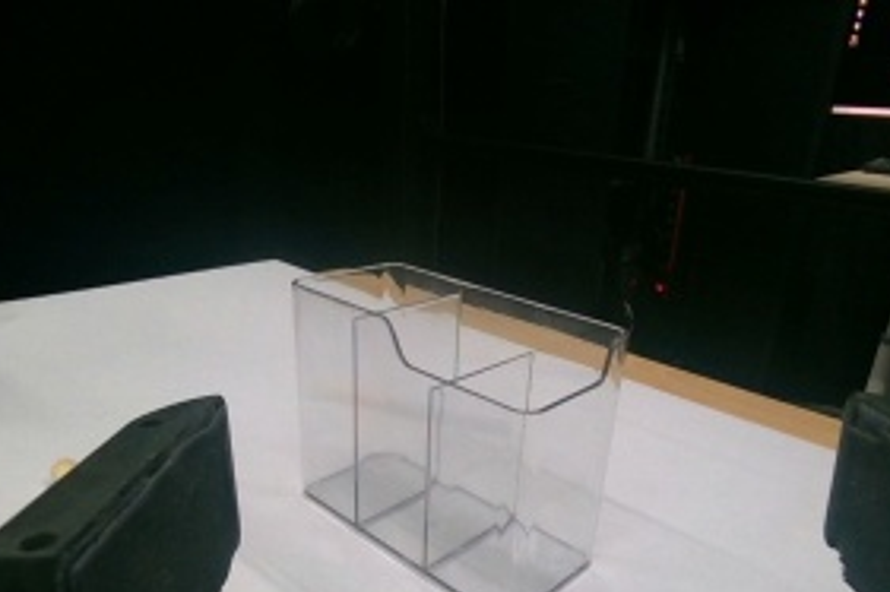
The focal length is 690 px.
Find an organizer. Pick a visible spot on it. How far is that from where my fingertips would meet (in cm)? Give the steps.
Where the fingertips would meet: at (521, 419), depth ~ 11.2 cm
Organizer: at (464, 435), depth ~ 23.4 cm
Ahead = object depth - fingertip depth = 23.4 - 11.2 = 12.2 cm
Right of the fingertips ~ -1.0 cm
Down from the fingertips ~ 1.2 cm
Straight-line distance = sqrt(ahead**2 + right**2 + down**2) = sqrt(12.2**2 + (-1.0)**2 + 1.2**2) = 12.3 cm
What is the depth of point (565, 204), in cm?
166.7
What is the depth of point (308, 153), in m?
1.427
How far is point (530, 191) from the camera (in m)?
1.698
